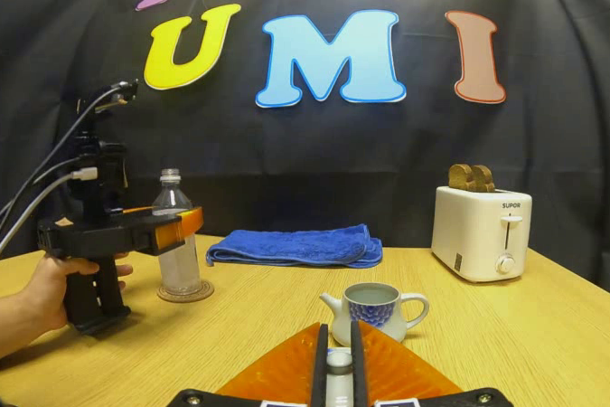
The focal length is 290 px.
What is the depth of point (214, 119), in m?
0.659
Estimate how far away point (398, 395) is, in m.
0.074
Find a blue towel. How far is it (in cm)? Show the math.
Pixel: (344, 246)
Edges: (211, 246), (381, 246)
Span in pixels = 381 - 211 = 170 px
Real span ≈ 35.6 cm
Depth = focal length × real span / span in pixels = 290 × 35.6 / 170 = 60.7 cm
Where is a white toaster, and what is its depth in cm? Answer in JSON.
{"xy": [481, 231], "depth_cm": 41.3}
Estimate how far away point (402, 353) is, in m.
0.106
